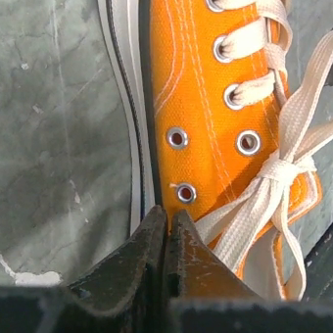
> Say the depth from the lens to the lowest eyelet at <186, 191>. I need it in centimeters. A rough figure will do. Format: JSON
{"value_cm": 16}
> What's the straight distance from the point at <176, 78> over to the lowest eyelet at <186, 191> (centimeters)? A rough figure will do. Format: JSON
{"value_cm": 4}
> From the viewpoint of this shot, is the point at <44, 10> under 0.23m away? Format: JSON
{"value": true}
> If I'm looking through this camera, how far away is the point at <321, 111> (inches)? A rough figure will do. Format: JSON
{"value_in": 11}
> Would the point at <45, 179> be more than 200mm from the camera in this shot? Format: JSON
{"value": false}
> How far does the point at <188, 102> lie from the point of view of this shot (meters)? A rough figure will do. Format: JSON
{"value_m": 0.15}
